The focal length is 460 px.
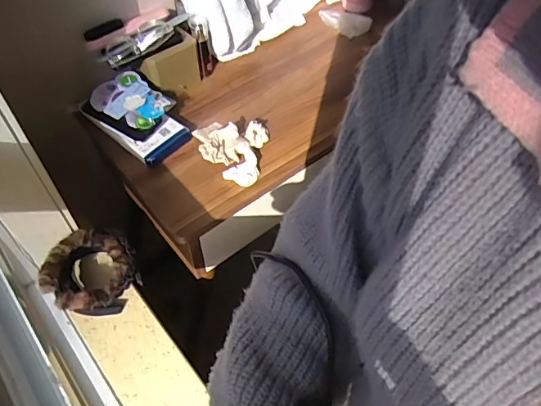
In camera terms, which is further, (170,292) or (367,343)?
(170,292)

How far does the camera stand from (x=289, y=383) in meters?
0.330

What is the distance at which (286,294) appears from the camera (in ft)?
1.163

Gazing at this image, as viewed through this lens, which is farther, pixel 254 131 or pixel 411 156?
pixel 254 131

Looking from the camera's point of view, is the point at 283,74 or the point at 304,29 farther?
the point at 304,29

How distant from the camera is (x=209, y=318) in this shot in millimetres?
1502

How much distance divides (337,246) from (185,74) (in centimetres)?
80.8

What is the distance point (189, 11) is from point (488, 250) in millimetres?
923

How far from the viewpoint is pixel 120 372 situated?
78.3 cm

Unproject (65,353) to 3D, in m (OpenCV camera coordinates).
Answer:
(-0.368, 0.269, 0.806)

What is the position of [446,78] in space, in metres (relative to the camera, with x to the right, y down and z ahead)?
(0.082, -0.058, 0.217)

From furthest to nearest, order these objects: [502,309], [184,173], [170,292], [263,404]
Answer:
[170,292]
[184,173]
[263,404]
[502,309]

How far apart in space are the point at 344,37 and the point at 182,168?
56.4cm

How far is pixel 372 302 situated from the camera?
26.1 cm

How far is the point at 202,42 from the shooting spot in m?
1.021

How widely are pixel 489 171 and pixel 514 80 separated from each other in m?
0.038

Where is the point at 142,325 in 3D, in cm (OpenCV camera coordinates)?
(-23.7, 22.6, 83.6)

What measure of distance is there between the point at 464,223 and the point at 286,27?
1084 millimetres

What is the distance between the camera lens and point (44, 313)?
33.49 inches

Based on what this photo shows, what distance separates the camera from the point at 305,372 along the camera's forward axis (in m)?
0.336

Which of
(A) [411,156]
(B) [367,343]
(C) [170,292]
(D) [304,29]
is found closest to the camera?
(A) [411,156]

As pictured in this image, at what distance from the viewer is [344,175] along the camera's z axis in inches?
11.76

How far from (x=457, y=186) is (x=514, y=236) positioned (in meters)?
0.033
